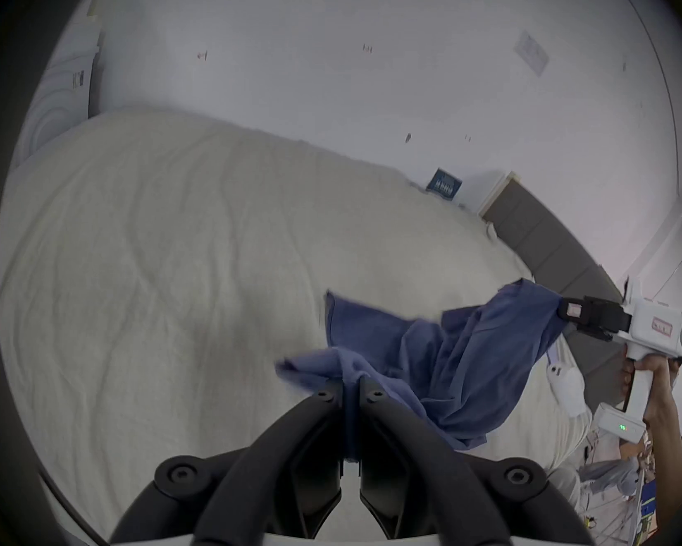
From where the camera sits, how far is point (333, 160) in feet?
2.573

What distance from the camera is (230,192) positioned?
1.398 ft

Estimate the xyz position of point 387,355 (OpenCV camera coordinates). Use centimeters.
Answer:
(6.6, 11.8, 31.4)

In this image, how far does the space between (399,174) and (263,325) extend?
958mm

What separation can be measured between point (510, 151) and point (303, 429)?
144.0cm

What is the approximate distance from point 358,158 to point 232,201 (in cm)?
74.6

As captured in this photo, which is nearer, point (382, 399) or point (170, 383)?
point (382, 399)

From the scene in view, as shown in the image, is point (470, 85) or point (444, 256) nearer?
point (444, 256)

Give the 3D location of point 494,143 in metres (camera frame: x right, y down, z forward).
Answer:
(0.776, -0.671, 0.907)

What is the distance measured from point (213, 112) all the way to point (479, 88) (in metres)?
1.180

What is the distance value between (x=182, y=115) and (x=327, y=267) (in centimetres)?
94.4

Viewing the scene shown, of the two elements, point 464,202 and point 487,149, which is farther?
point 464,202

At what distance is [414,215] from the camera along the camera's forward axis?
709mm

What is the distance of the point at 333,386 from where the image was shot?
10.1 centimetres

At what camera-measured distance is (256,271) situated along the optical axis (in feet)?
1.089

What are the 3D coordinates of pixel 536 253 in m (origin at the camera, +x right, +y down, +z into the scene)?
(0.823, -0.087, 0.759)

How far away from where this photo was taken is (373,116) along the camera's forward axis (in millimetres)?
852

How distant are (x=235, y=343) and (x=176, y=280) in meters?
0.121

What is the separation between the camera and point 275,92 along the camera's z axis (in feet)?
2.449

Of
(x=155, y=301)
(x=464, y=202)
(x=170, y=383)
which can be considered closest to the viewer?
(x=170, y=383)

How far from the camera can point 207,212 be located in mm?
367

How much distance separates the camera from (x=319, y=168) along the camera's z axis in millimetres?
682

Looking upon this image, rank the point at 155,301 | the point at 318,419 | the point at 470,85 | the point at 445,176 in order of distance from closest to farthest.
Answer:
the point at 318,419
the point at 155,301
the point at 470,85
the point at 445,176
